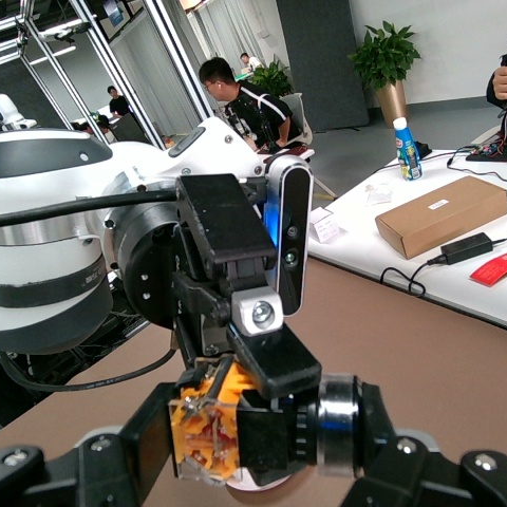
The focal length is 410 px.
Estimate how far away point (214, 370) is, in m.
0.152
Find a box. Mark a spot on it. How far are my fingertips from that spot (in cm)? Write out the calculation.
Where the fingertips would meet: at (270, 403), depth ≈ 16.4 cm
Box: at (440, 216), depth ≈ 104.1 cm
Ahead = object depth - fingertip depth = 104.1 - 16.4 = 87.7 cm
Right of the fingertips ≈ 37.7 cm
Down from the fingertips ≈ -16.0 cm
Straight-line distance = √(ahead² + right² + down²) = √(87.7² + 37.7² + (-16.0)²) = 96.8 cm
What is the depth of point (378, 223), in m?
1.159
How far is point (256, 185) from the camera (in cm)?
23.3
